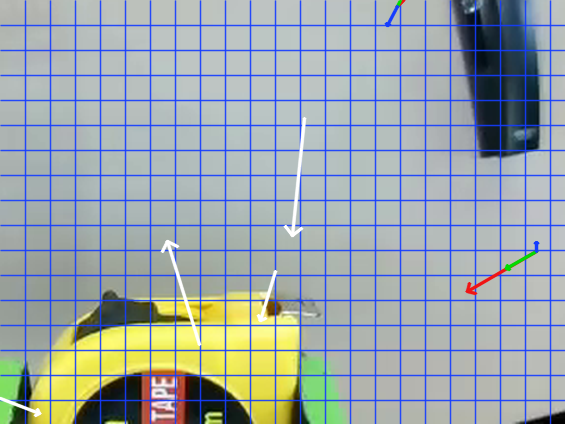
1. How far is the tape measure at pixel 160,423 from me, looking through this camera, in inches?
Approx. 4.9 inches
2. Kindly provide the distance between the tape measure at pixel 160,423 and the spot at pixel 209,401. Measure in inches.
Approx. 0.4 inches
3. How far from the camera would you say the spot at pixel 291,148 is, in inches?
Approx. 17.8 inches
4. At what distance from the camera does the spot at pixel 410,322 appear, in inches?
Approx. 19.0 inches
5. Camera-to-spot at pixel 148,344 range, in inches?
Approx. 4.9 inches
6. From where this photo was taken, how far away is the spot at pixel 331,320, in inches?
Approx. 18.5 inches
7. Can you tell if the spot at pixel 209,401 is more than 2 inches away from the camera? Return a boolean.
True
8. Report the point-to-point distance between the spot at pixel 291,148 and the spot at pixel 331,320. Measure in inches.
Approx. 4.5 inches
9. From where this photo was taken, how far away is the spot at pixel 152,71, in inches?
Approx. 16.8 inches
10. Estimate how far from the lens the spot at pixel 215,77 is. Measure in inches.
Approx. 17.2 inches
